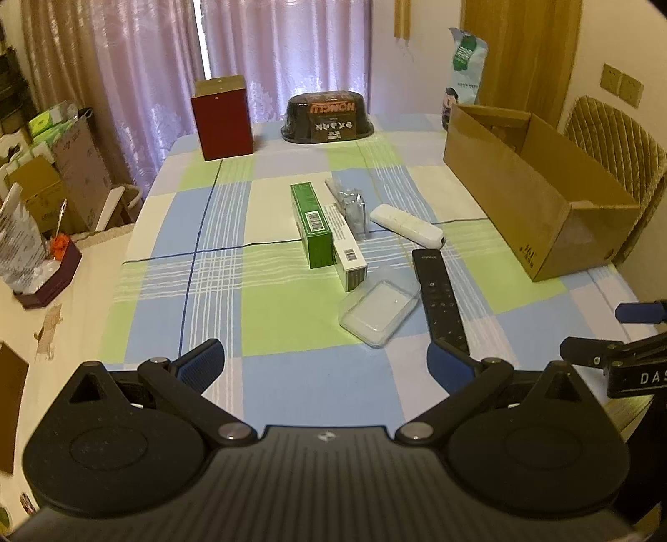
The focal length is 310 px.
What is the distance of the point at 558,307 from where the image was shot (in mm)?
330

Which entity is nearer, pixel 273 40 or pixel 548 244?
pixel 548 244

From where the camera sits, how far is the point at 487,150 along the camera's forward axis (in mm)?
417

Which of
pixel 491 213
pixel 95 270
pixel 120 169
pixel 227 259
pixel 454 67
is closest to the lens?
pixel 227 259

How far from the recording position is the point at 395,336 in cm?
31.9

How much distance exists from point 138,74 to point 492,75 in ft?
5.001

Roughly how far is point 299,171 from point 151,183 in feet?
4.640

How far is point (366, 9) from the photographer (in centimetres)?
109.2

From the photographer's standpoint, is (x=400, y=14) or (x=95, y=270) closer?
(x=95, y=270)

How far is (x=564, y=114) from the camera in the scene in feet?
2.534

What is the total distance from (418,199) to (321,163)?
19.9 centimetres

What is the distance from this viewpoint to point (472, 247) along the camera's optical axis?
0.410m

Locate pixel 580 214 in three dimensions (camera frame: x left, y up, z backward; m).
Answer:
(-0.302, 0.062, -0.276)

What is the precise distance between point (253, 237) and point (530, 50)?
973mm

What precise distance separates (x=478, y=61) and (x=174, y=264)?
69.5cm

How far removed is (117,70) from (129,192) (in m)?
0.668

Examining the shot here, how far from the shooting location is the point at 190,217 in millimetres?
468

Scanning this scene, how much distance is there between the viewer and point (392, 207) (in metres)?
0.476

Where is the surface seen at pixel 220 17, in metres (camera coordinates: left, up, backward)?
(0.497, 1.165, -1.045)

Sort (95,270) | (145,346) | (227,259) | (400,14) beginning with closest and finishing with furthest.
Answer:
(145,346)
(227,259)
(95,270)
(400,14)

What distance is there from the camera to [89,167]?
3.176 feet

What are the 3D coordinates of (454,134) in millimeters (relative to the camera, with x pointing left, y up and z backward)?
(-239, 248, -512)

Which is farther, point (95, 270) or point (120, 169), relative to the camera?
point (120, 169)
